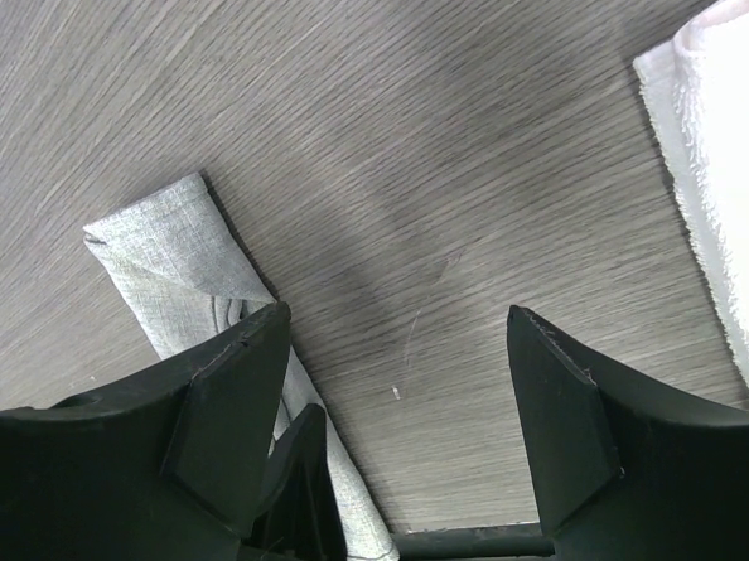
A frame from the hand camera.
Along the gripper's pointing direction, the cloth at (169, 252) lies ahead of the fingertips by 7.2 centimeters.
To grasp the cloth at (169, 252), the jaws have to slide left.
